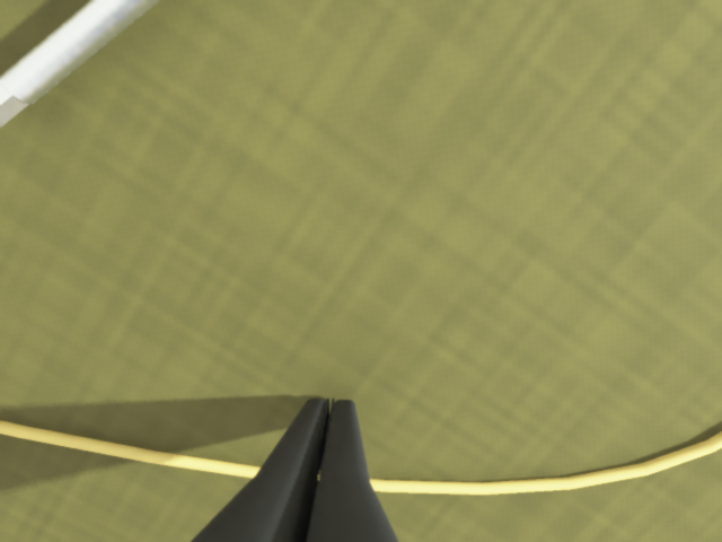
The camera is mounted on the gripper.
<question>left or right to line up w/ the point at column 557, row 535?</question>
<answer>Right</answer>
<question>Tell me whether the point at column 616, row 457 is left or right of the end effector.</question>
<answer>Right</answer>
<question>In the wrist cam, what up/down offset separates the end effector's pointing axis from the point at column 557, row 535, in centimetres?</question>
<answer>Down by 4.6 cm</answer>
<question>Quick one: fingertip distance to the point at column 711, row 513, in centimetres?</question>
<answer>Approx. 12.3 cm</answer>
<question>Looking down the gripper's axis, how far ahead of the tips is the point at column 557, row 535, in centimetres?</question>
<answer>Approx. 0.5 cm</answer>
